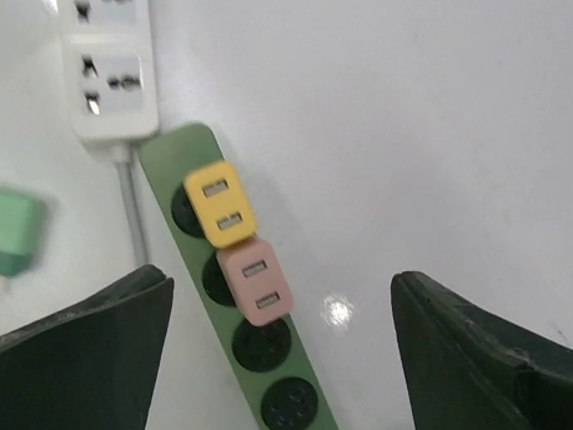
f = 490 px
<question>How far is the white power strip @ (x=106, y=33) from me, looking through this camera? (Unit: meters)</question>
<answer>~0.270 meters</answer>
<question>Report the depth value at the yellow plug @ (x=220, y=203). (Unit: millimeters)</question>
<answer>~242 millimeters</answer>
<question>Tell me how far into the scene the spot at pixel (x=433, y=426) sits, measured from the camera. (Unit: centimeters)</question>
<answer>~10.9 centimeters</answer>
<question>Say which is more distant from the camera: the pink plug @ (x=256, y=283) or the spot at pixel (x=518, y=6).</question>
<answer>The spot at pixel (x=518, y=6)</answer>
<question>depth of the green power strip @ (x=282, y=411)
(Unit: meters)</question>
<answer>~0.300 meters</answer>
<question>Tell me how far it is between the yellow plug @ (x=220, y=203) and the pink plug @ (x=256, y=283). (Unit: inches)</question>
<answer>~1.7 inches</answer>
